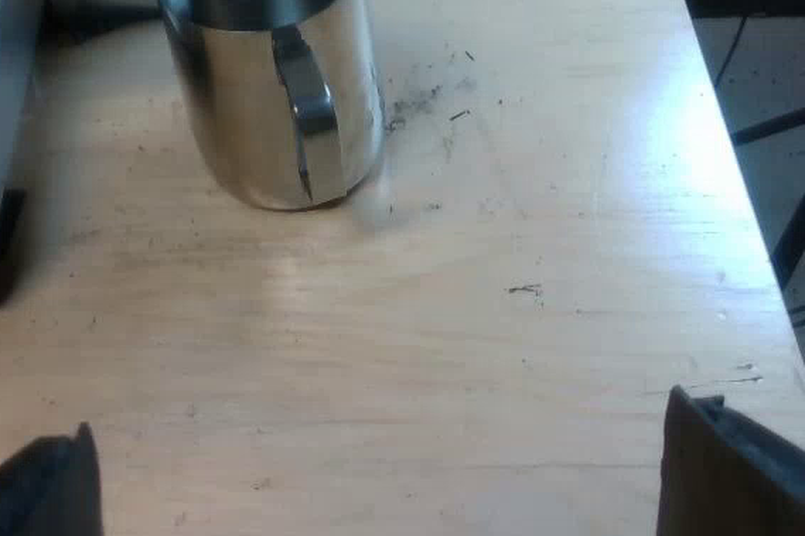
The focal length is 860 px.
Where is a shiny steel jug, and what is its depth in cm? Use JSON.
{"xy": [269, 30], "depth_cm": 27.6}
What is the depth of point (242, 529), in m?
0.283
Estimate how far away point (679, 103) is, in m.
0.369
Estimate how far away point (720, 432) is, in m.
0.096
